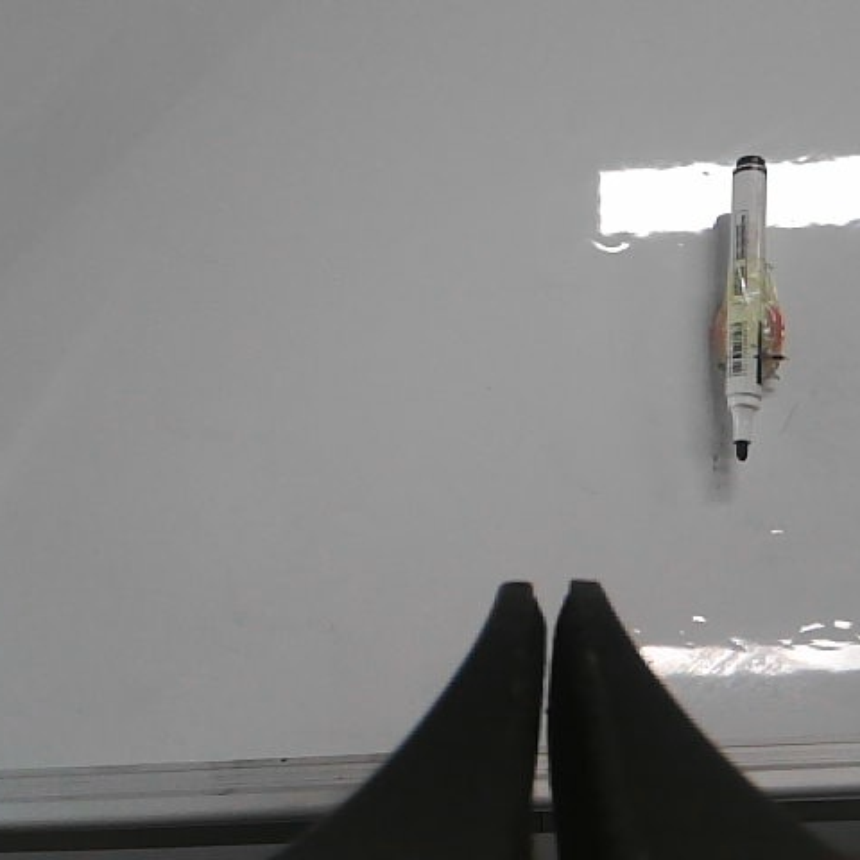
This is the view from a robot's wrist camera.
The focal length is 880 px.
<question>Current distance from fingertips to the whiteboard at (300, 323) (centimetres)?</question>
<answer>Estimated at 29.8 cm.</answer>
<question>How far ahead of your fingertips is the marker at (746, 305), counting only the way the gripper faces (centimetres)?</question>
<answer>The marker at (746, 305): 25.6 cm.</answer>
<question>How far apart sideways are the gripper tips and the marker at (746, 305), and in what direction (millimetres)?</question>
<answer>From here, 85 mm to the right.</answer>
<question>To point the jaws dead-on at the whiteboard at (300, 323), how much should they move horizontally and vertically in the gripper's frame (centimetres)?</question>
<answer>Move 10.5 cm to the left and 3.4 cm down.</answer>
